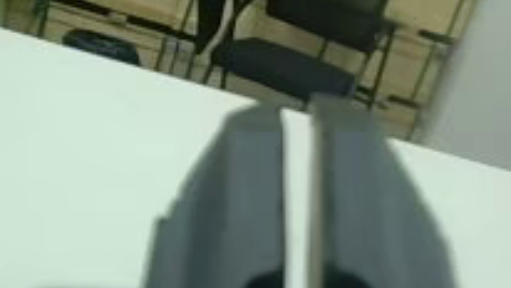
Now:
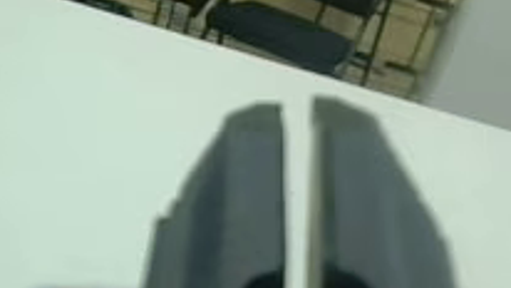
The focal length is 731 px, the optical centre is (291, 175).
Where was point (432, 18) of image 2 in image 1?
[434, 53]
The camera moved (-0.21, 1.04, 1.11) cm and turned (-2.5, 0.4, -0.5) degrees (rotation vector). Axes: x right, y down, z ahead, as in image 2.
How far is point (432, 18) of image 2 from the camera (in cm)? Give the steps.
Match in image 1: (434, 53)
Lens distortion: small
Without the rotation = (434, 53) rotated by (2.5, -0.4, 0.5) degrees = (431, 21)
Shift in y = 21 - 18 = 3 px, too small to triangulate
Depth ~ 293.2 cm
